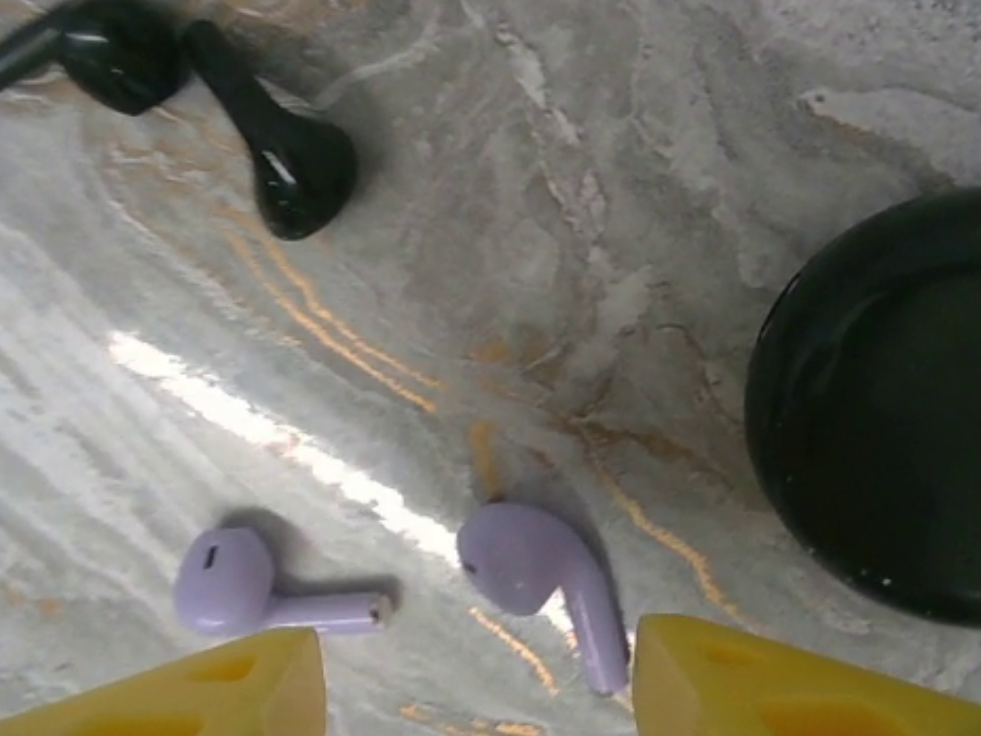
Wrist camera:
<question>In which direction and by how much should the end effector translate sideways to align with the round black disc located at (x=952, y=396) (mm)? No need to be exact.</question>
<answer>right: 51 mm</answer>
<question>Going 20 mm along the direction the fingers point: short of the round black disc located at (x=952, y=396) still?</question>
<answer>no</answer>
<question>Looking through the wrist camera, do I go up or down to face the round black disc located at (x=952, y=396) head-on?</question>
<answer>up</answer>
